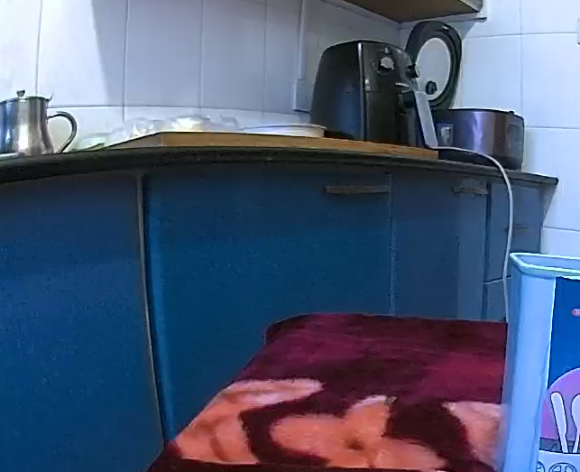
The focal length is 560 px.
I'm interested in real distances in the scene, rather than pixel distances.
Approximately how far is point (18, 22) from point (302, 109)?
0.792 meters

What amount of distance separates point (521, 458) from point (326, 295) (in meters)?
0.599

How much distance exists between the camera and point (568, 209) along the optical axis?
1.452m

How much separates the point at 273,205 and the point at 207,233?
113mm

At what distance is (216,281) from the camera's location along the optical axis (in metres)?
0.685

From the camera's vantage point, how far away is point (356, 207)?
2.861 feet

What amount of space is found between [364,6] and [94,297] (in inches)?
54.50

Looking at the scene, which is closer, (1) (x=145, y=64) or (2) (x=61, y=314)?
(2) (x=61, y=314)

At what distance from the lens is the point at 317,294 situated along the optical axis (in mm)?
821

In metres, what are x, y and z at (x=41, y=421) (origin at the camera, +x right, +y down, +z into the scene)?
(-0.266, 0.173, 0.519)

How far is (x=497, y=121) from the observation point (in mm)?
1372

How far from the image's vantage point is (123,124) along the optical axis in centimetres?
113.6

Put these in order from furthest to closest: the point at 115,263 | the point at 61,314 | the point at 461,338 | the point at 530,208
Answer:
the point at 530,208 → the point at 115,263 → the point at 61,314 → the point at 461,338

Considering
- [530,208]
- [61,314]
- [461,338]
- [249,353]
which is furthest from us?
[530,208]

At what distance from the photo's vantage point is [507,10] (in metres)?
1.536

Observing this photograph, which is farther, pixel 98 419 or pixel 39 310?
pixel 98 419

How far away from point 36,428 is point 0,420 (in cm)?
4.4

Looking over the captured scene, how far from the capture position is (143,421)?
0.610 metres

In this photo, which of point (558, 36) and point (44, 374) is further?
point (558, 36)

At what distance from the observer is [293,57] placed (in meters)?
1.463

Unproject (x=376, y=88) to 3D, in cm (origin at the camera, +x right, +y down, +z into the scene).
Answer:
(17.9, -33.5, 121.0)

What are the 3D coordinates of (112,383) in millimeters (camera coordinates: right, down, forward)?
(-201, 152, 583)

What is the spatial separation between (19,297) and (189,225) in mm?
218
